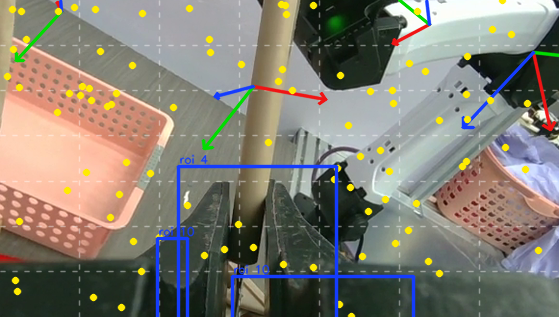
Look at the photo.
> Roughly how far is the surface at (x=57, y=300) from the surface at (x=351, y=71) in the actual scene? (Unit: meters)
roughly 0.304 m
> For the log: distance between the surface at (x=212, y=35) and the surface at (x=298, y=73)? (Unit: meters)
Close to 0.185 m.
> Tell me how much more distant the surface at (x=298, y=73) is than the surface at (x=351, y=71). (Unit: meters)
0.505 m farther.
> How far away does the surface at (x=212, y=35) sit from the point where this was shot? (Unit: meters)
Looks like 0.790 m.
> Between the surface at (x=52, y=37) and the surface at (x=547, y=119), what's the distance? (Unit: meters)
Close to 1.233 m.
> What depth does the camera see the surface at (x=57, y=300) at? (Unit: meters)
Around 0.032 m.
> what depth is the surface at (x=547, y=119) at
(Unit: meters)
Roughly 1.182 m.
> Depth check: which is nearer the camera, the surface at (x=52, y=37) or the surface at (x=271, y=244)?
Going with the surface at (x=271, y=244).
